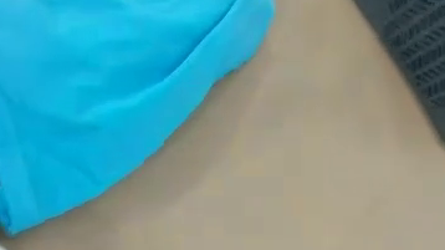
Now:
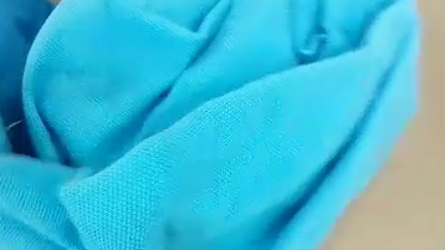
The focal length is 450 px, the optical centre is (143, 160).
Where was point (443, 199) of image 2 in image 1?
[318, 82]
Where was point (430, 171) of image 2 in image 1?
[304, 64]
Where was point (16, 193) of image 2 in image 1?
out of view
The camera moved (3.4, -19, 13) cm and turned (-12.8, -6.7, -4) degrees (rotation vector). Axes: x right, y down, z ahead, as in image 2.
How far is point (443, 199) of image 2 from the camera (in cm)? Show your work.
Match in image 1: (318, 82)
Lens distortion: too large to triangulate
Depth by eye: about 26.6 cm
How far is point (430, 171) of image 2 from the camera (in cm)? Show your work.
Match in image 1: (304, 64)
Lens distortion: too large to triangulate
Depth by eye: about 26.4 cm
